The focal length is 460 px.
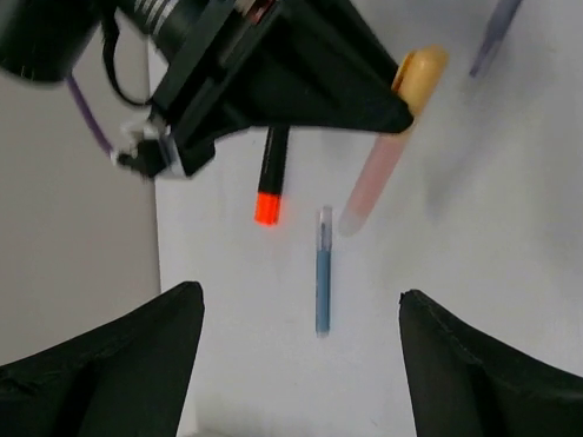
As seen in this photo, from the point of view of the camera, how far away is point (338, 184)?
41.2 centimetres

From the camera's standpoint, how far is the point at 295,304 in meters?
0.460

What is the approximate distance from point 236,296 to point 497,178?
1.118 feet

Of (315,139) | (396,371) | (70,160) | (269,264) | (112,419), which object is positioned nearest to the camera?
(112,419)

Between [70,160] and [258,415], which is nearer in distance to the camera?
[258,415]

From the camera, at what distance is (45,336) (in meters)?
0.614

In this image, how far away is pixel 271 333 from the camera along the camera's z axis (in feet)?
1.616

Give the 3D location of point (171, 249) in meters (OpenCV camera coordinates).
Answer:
(-0.173, 0.045, 0.679)

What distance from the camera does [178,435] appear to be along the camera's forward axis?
67.2cm

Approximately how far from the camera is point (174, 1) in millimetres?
221

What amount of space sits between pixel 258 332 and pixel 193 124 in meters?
0.322

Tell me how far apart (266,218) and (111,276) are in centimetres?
31.9

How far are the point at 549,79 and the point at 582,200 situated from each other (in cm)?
7.6

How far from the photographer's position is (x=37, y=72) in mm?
256

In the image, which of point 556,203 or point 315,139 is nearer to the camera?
point 556,203

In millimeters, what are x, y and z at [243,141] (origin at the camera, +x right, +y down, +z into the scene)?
(-54, -86, 532)

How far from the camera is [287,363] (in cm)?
47.1

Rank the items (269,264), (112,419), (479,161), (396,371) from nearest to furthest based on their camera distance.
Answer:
(112,419) → (479,161) → (396,371) → (269,264)

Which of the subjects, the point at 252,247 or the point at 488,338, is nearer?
the point at 488,338

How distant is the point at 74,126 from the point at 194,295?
0.608 metres

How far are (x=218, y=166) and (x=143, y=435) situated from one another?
1.607 ft

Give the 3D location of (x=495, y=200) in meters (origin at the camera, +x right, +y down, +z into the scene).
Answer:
(0.134, -0.012, 0.299)

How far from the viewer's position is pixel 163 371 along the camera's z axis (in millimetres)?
113
